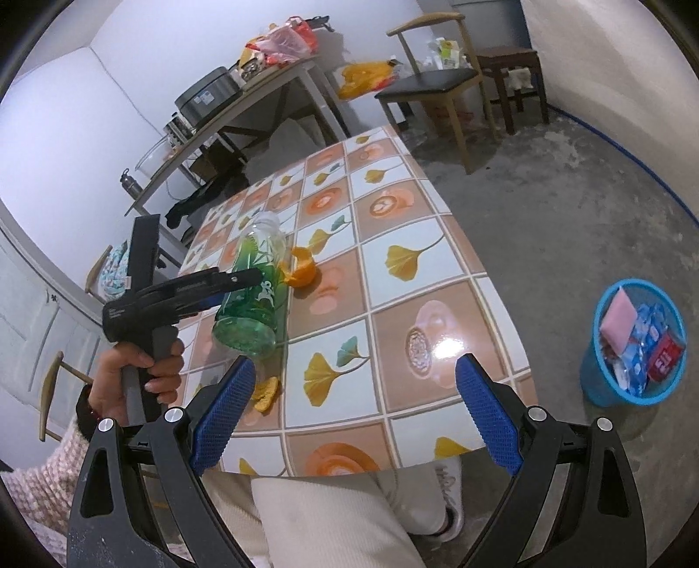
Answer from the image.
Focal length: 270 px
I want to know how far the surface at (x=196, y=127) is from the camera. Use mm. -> 838 mm
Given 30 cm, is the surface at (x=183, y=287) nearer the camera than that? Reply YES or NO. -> YES
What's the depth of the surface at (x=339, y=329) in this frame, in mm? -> 251 mm
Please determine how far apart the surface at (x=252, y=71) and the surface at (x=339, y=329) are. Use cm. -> 115.0 cm
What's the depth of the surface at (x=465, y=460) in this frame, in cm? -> 46.5 cm
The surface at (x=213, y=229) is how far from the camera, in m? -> 0.624 m
